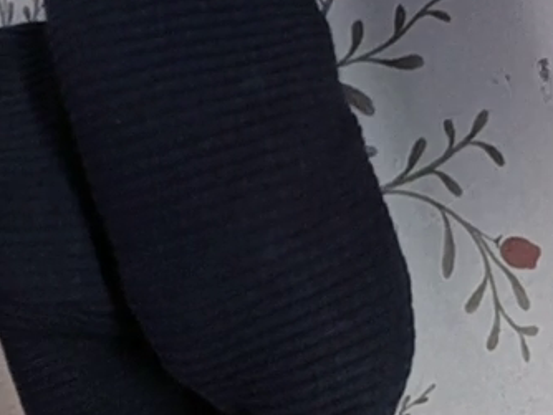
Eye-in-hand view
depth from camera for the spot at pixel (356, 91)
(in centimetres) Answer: It's roughly 11.6 centimeters from the lens.
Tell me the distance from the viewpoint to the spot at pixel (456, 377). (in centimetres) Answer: It's about 11.6 centimeters away.
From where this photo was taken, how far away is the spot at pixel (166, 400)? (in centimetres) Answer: The camera is 8.3 centimeters from the spot at pixel (166, 400).
